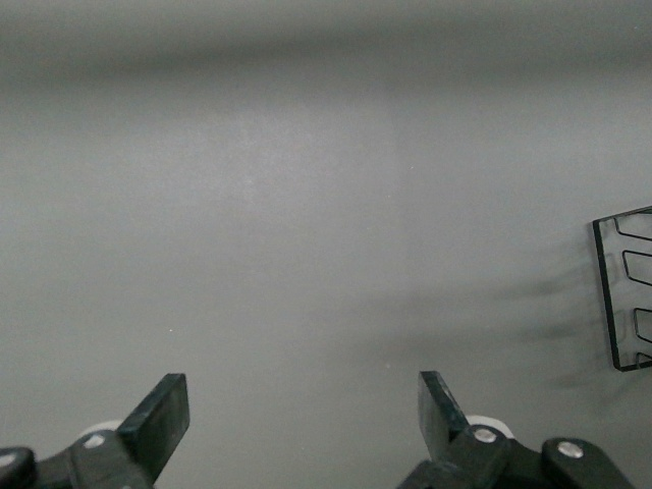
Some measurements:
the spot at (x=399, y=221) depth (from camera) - 56.6 cm
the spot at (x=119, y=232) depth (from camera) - 57.7 cm
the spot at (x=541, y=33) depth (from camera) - 53.8 cm
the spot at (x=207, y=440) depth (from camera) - 60.2 cm
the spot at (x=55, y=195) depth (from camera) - 57.4 cm
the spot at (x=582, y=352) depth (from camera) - 57.6 cm
